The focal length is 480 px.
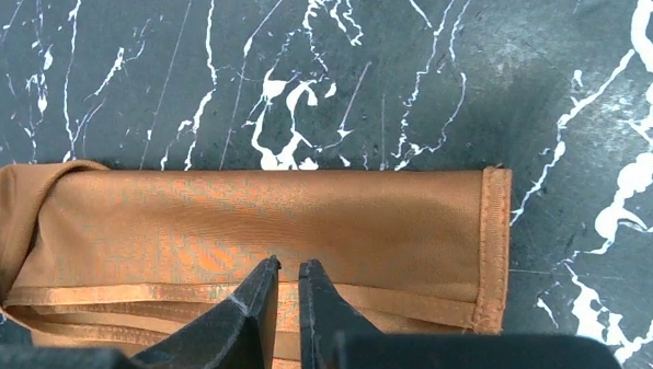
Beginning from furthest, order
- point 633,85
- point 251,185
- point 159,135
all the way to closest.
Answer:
1. point 159,135
2. point 251,185
3. point 633,85

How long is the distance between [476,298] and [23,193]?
0.669 ft

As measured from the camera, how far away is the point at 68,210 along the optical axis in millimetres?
214

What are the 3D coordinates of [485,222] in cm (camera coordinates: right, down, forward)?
(5.1, 1.3, 15.5)

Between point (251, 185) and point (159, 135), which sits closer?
point (251, 185)

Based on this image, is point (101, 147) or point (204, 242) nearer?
point (204, 242)

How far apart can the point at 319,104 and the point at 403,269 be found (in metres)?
0.069

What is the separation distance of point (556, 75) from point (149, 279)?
0.587 ft

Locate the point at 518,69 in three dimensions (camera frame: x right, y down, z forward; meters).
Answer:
(0.061, -0.037, 0.156)

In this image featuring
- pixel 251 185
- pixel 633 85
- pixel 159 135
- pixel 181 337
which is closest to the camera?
pixel 181 337

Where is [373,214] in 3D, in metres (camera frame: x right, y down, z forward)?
(0.016, 0.011, 0.167)

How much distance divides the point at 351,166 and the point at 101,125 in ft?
0.412

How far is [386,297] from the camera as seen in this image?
0.559 ft

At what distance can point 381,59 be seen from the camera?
0.564 ft

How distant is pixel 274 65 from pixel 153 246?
0.094m

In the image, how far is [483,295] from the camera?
0.159 m

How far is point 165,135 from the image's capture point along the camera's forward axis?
21.1 cm

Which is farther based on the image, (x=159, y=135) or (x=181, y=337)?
(x=159, y=135)

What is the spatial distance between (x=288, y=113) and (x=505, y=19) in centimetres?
8.2

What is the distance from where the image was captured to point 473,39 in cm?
16.0

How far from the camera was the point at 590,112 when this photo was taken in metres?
0.151

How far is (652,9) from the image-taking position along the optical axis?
0.142 meters

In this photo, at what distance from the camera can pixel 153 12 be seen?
204 mm
